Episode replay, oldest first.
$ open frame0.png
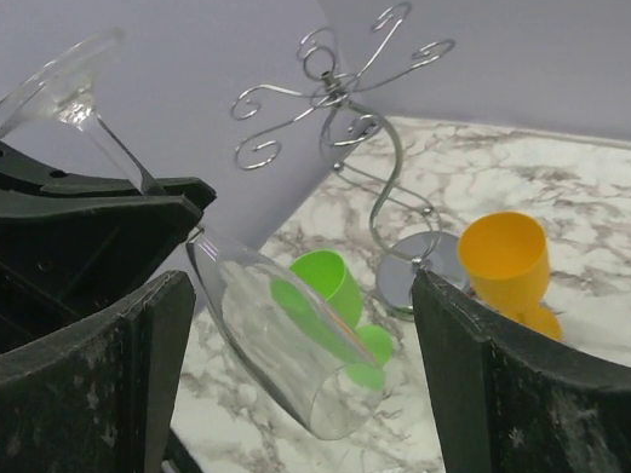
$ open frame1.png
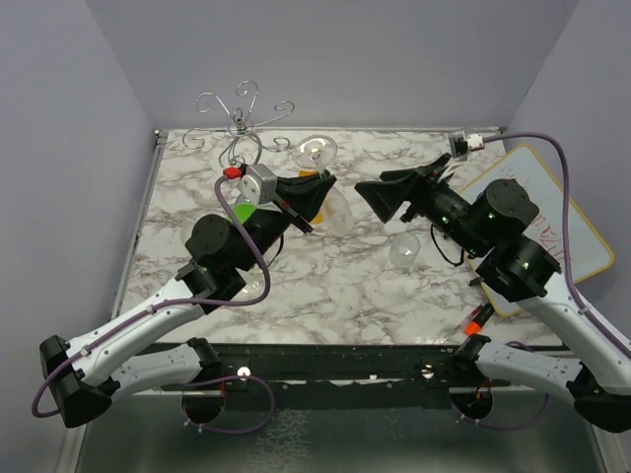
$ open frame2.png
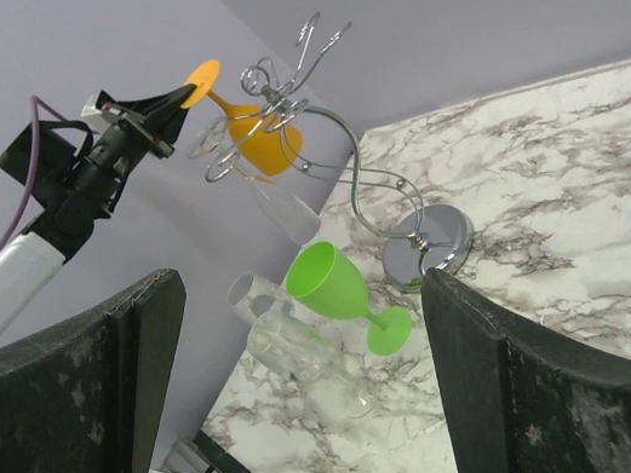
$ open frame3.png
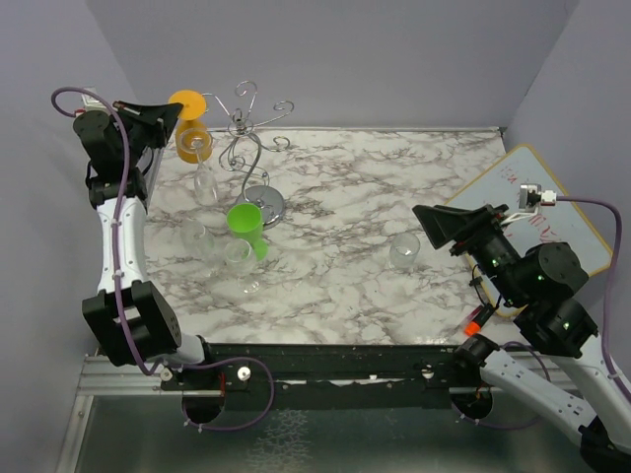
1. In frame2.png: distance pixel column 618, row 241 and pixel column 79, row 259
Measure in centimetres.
A string stretched from pixel column 618, row 241 to pixel column 79, row 259 would measure 76.4 cm.
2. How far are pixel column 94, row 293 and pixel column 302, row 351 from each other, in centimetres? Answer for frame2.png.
distance from pixel column 94, row 293 to pixel column 302, row 351 is roughly 40.3 cm
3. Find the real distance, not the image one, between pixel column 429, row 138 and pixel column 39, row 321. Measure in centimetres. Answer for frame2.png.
In the real scene, pixel column 429, row 138 and pixel column 39, row 321 are separated by 73.1 cm, point to point.
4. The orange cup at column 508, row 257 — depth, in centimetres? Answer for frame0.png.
The orange cup at column 508, row 257 lies at roughly 49.7 cm from the camera.
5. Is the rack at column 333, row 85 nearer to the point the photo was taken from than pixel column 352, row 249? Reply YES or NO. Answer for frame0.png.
YES
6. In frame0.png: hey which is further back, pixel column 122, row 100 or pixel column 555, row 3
Seen from the camera, of pixel column 122, row 100 and pixel column 555, row 3 the further one is pixel column 122, row 100.
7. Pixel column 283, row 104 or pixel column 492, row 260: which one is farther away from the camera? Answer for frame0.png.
Between pixel column 283, row 104 and pixel column 492, row 260, the more distant from the lens is pixel column 283, row 104.
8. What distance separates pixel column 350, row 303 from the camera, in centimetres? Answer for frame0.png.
Pixel column 350, row 303 is at a depth of 54.0 cm.
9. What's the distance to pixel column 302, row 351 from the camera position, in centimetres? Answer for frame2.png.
Pixel column 302, row 351 has a depth from the camera of 59.6 cm.
